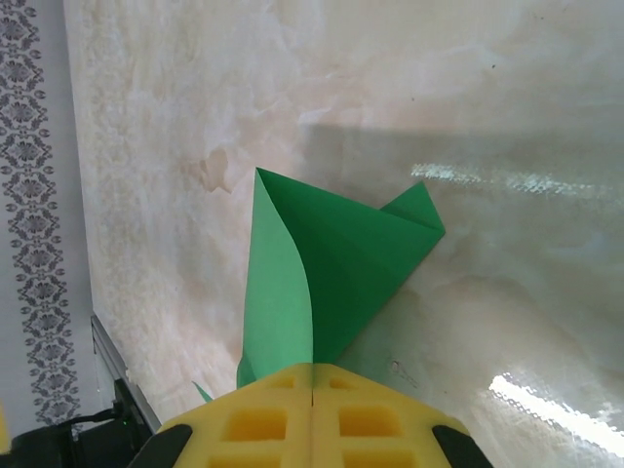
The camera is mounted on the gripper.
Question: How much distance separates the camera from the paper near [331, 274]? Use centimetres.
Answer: 12 cm

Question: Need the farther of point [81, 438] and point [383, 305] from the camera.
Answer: point [81, 438]

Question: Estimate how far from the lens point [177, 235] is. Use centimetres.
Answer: 30 cm

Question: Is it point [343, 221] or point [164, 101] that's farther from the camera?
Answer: point [164, 101]

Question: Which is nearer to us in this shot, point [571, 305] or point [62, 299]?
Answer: point [571, 305]

